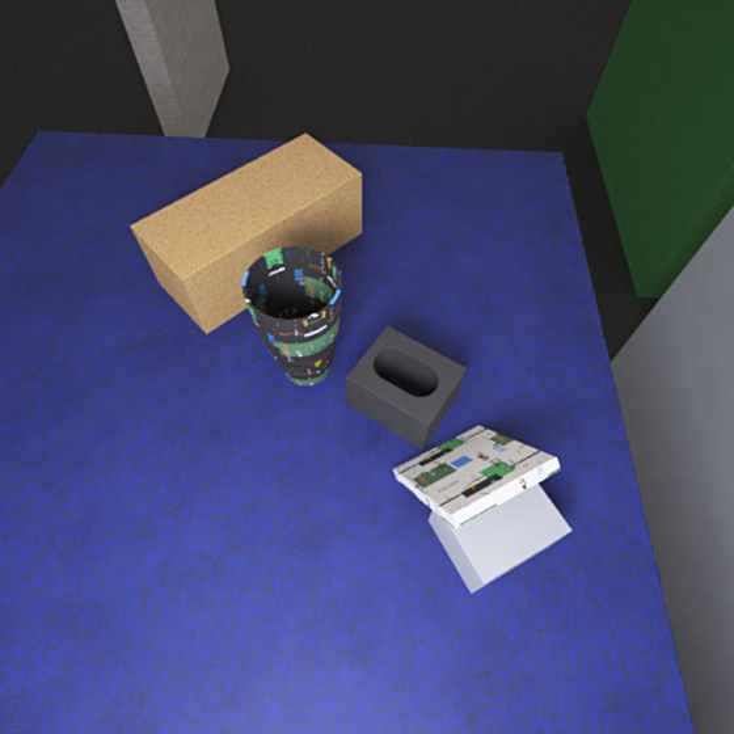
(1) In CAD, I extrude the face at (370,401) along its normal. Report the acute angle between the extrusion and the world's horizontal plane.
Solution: 0°
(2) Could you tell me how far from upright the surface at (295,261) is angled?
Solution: 3°
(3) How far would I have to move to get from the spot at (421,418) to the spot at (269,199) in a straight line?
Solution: 279 mm
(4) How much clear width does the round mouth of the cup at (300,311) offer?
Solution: 76 mm
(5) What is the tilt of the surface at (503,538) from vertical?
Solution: 90°
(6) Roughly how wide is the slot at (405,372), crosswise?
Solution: 35 mm
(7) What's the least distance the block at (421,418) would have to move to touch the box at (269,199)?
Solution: 150 mm
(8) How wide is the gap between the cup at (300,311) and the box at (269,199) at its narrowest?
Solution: 64 mm
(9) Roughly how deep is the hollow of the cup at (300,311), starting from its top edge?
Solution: 124 mm
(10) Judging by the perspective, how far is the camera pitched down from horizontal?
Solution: 58°
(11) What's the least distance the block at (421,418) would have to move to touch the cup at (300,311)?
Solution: 28 mm
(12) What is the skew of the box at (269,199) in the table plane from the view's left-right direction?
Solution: 43°
